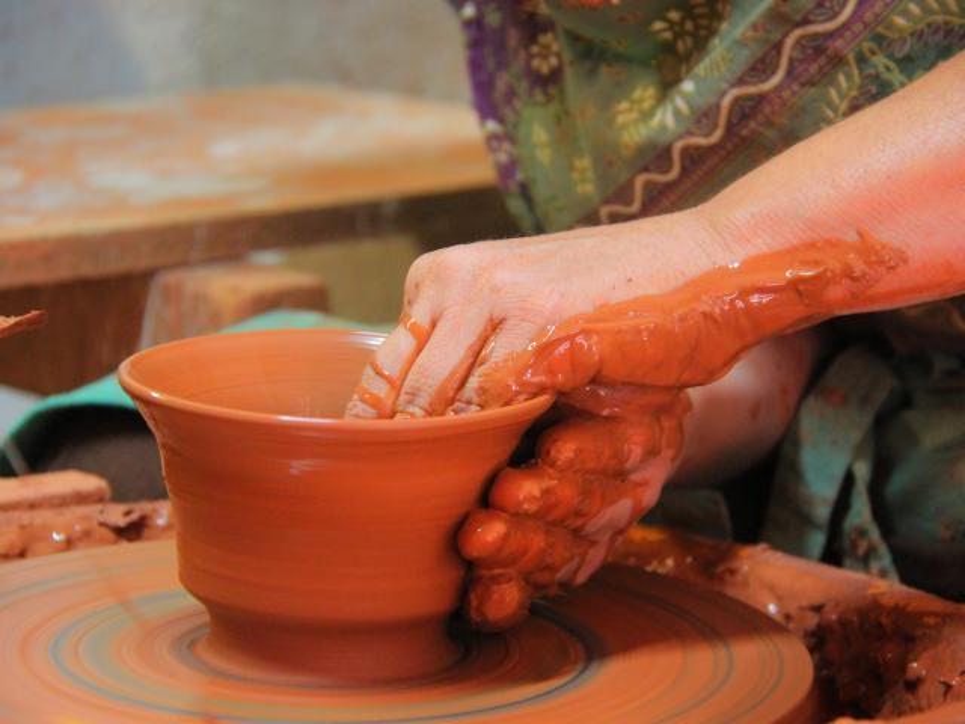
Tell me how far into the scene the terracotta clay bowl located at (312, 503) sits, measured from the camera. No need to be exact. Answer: 0.93 meters
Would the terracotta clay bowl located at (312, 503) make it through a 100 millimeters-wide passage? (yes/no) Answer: No
